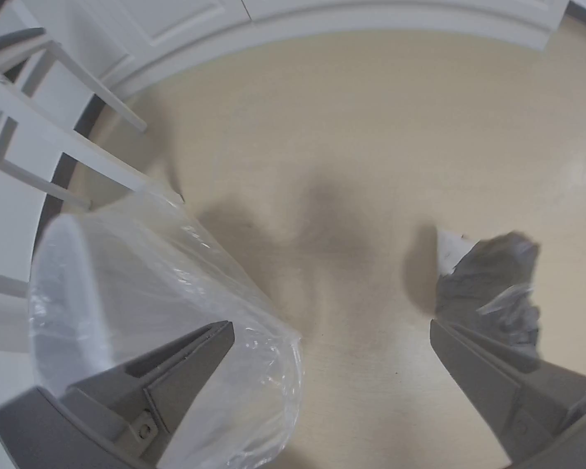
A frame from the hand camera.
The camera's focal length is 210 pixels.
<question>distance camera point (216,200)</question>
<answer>38.0 cm</answer>
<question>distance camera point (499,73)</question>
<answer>24.3 cm</answer>
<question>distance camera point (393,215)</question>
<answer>27.2 cm</answer>
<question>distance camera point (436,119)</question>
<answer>27.6 cm</answer>
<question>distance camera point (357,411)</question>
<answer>23.1 cm</answer>
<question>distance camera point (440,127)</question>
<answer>27.1 cm</answer>
